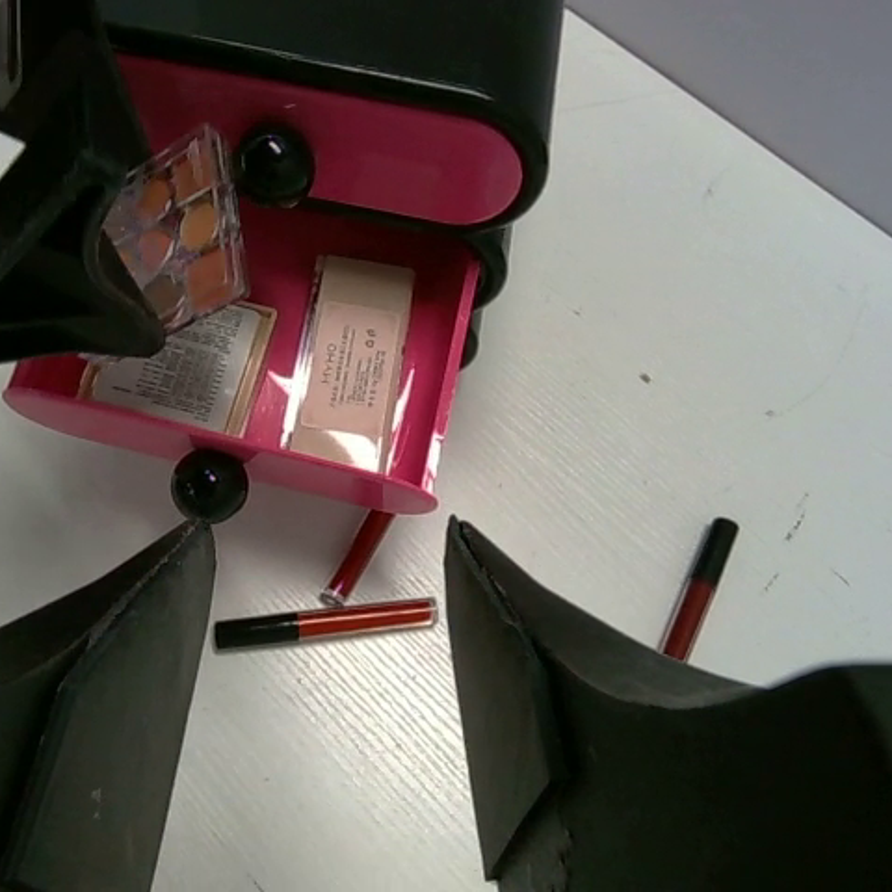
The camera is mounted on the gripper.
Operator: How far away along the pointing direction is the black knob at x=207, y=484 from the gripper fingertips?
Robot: 8.6 centimetres
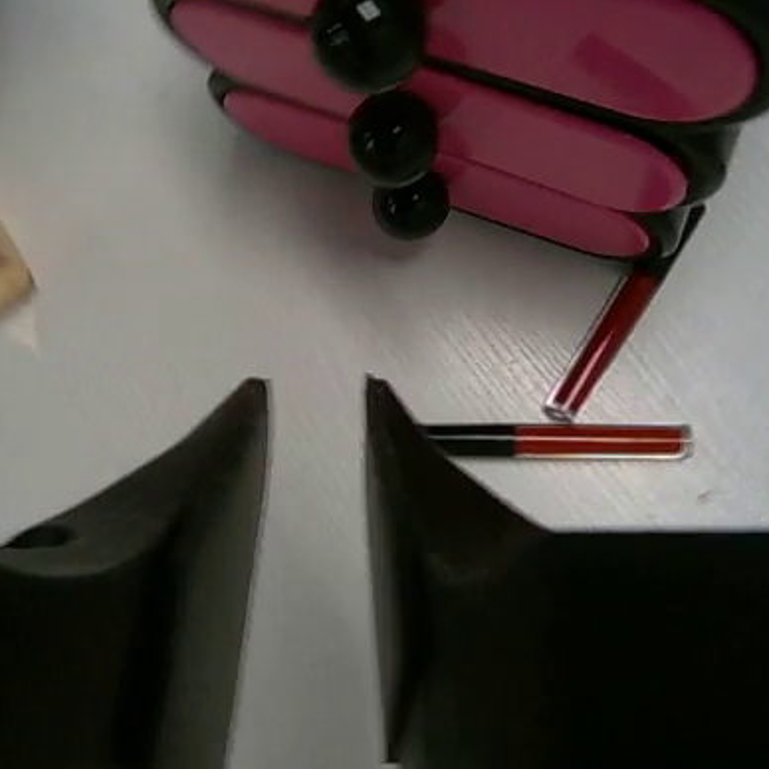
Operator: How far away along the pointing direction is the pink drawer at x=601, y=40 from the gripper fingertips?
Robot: 8.5 centimetres
